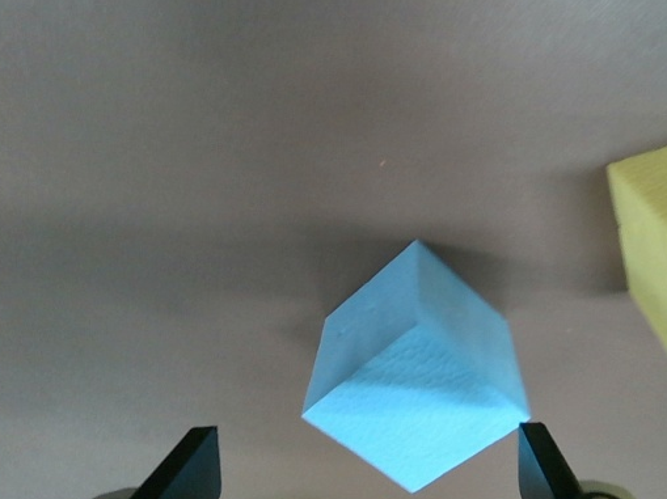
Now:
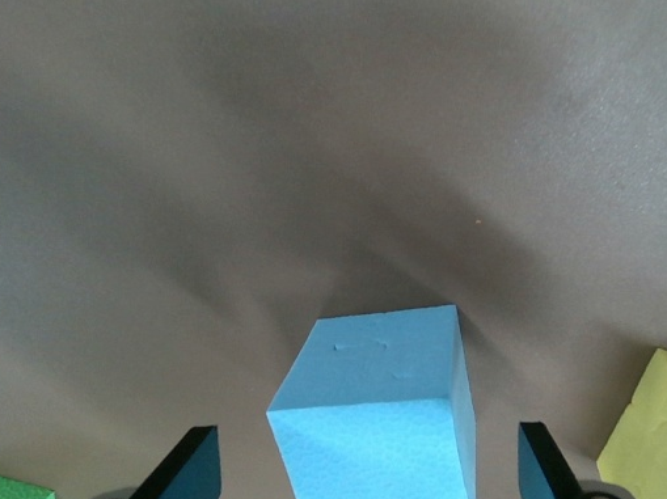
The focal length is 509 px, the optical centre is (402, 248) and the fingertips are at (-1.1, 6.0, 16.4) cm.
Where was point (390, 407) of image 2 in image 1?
[381, 357]
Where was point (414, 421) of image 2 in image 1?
[406, 357]
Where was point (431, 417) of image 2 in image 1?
[416, 346]
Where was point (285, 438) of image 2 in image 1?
[328, 426]
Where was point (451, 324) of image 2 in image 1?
[415, 258]
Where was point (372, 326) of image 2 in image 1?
[362, 299]
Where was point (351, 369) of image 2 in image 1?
[352, 344]
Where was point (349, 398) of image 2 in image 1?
[352, 368]
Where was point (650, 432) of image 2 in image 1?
[636, 243]
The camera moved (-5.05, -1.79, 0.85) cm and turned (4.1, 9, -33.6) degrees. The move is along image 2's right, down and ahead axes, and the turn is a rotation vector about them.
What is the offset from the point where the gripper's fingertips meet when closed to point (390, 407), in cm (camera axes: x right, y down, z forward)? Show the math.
Same point in image 1: (381, 357)
Lens distortion: small
With the camera's turn undone = (381, 357) rotated by (-4.1, -9, 33.6) degrees = (233, 342)
Shift in x = 233 - 390 = -157 px
Pixels from centre = 233 - 402 = -169 px
Depth = (focal length * move right - pixels from centre * move ahead) / shift = (509 * (-5.05) - (-169) * 0.85) / (-157) = (-2570.45 - (-143.65)) / (-157) = -2426.8 / (-157) = 15.5 cm
Right of the camera = (x - centre x) * depth / focal length = (390 - 402) * 15.5 / 509 = -0.4 cm
Down from the camera = (y - centre y) * depth / focal length = (407 - 248) * 15.5 / 509 = 4.8 cm
From the fingertips = (right, down, depth) - fingertips = (-0.4, 4.8, 15.5) - (-1.1, 6.0, 16.4) = (0.7, -1.2, -0.9) cm
Would closing now pinch that exact spot? maybe
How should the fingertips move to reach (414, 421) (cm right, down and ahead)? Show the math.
Same point in image 1: (406, 357)
Lens distortion: small
With the camera's turn undone = (406, 357) rotated by (-4.1, -9, 33.6) degrees = (255, 356)
Shift in x = 255 - 414 = -159 px
Pixels from centre = 255 - 402 = -147 px
Depth = (focal length * move right - pixels from centre * move ahead) / shift = (509 * (-5.05) - (-147) * 0.85) / (-159) = (-2570.45 - (-124.95)) / (-159) = -2445.5 / (-159) = 15.4 cm
Right of the camera = (x - centre x) * depth / focal length = (414 - 402) * 15.4 / 509 = 0.4 cm
Down from the camera = (y - centre y) * depth / focal length = (421 - 248) * 15.4 / 509 = 5.2 cm
From the fingertips = (right, down, depth) - fingertips = (0.4, 5.2, 15.4) - (-1.1, 6.0, 16.4) = (1.5, -0.8, -1.0) cm
Would closing now pinch that exact spot? yes
